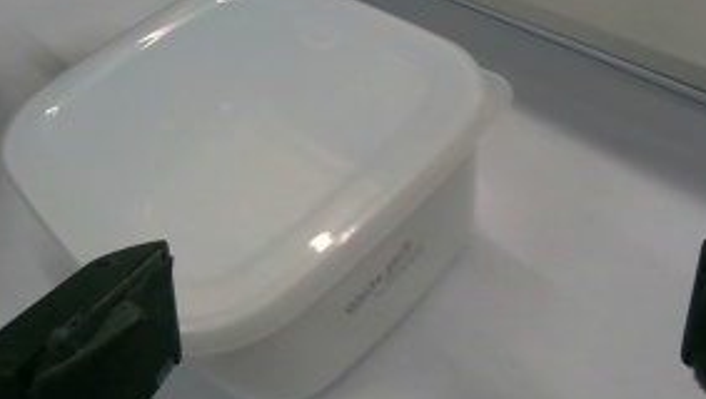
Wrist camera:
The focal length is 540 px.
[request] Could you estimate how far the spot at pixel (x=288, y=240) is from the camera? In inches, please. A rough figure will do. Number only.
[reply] 5
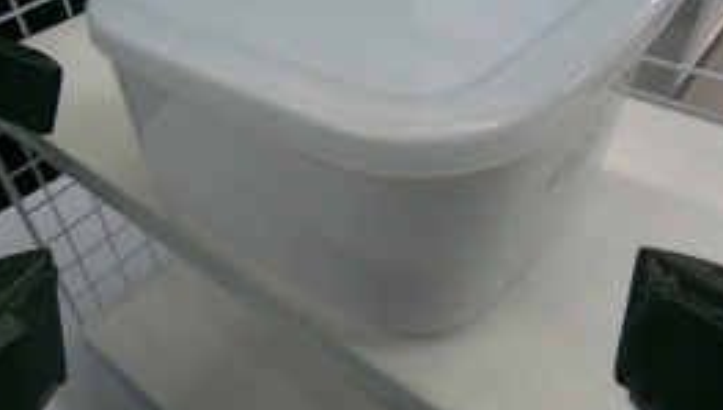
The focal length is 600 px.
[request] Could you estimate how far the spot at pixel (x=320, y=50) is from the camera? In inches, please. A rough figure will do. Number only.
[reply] 5
